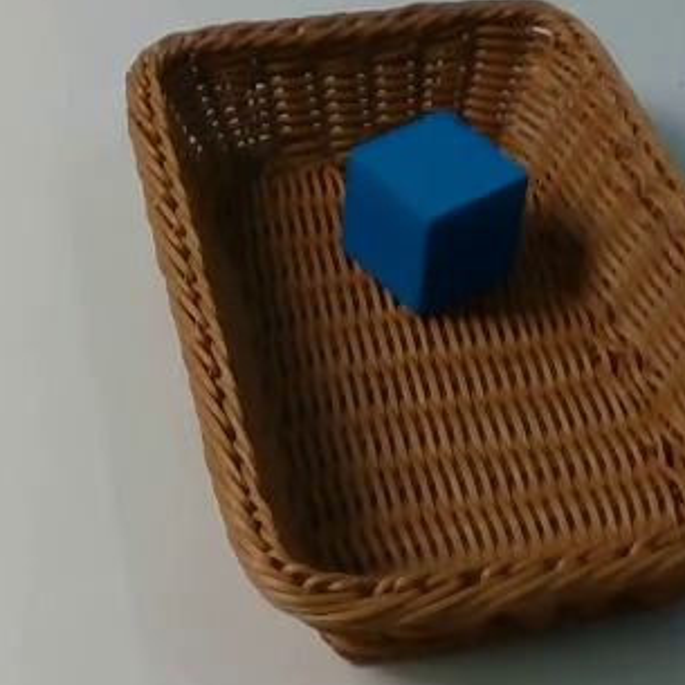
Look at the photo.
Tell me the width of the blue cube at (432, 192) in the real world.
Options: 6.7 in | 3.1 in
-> 3.1 in
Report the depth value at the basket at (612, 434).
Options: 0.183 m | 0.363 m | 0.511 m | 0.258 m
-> 0.511 m
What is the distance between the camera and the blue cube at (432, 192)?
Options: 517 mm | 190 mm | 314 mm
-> 517 mm
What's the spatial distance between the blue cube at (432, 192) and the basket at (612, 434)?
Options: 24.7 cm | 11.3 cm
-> 11.3 cm
